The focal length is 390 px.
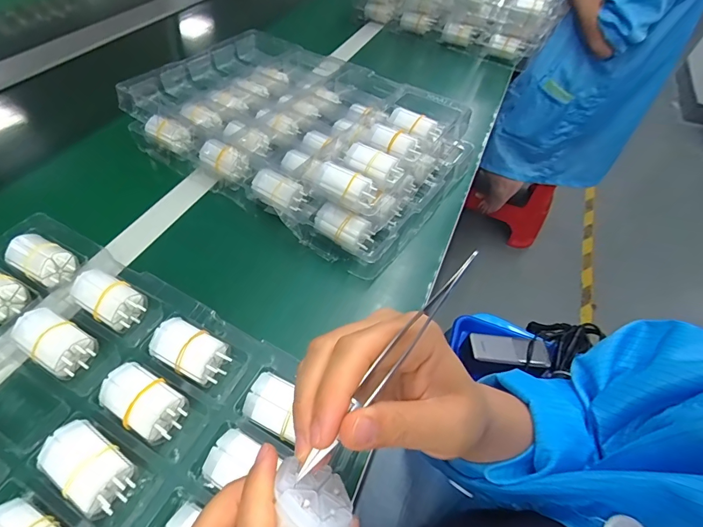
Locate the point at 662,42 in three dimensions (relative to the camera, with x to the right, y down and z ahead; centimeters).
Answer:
(74.5, -53.8, 105.7)

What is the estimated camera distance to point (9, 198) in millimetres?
1142

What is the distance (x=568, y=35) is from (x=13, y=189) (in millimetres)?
1659

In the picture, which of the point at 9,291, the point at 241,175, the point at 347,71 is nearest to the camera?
the point at 9,291

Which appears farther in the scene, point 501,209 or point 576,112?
point 501,209

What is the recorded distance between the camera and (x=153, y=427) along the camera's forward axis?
0.880 feet

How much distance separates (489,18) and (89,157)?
113.3 centimetres

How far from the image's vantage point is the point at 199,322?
1.091 feet

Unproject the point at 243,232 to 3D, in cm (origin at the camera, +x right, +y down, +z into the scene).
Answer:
(-12.4, -3.6, 43.9)

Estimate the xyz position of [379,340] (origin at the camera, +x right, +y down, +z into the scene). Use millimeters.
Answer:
(11, 34, 178)

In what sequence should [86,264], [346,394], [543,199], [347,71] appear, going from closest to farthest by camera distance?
[346,394]
[86,264]
[347,71]
[543,199]

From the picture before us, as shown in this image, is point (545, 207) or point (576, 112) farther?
point (545, 207)

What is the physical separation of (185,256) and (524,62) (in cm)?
77.5

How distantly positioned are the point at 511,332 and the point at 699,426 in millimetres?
522

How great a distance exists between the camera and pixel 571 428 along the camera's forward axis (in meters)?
0.268

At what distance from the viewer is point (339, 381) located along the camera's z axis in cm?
16.6

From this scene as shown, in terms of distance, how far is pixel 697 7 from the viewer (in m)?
1.037

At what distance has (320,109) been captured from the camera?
556 mm

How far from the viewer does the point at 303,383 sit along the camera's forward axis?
179 mm

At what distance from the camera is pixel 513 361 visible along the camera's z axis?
0.662m

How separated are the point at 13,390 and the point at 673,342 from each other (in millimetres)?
489

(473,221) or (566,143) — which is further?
(473,221)

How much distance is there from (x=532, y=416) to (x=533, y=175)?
1203 mm
